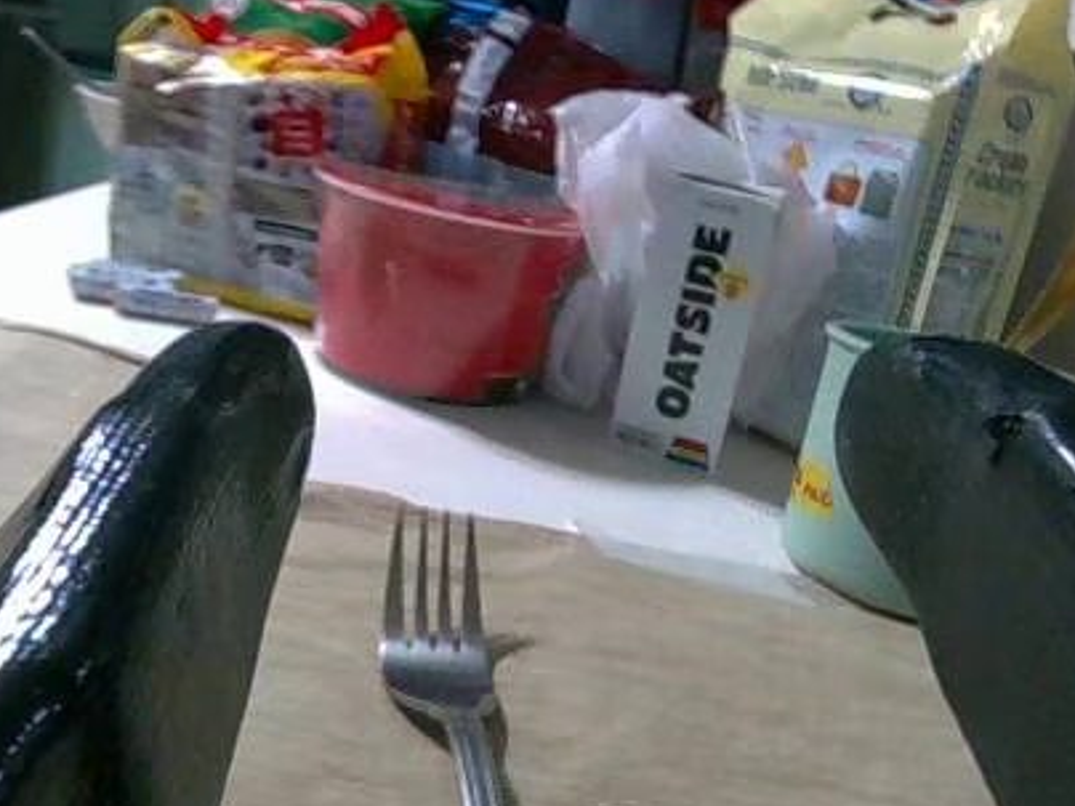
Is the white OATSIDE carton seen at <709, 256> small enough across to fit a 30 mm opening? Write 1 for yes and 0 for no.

0

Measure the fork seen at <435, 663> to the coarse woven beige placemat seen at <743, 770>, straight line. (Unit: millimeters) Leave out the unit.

75

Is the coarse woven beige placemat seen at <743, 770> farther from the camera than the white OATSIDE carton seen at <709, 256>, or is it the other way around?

white OATSIDE carton

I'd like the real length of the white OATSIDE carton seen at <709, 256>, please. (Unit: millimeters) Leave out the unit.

117

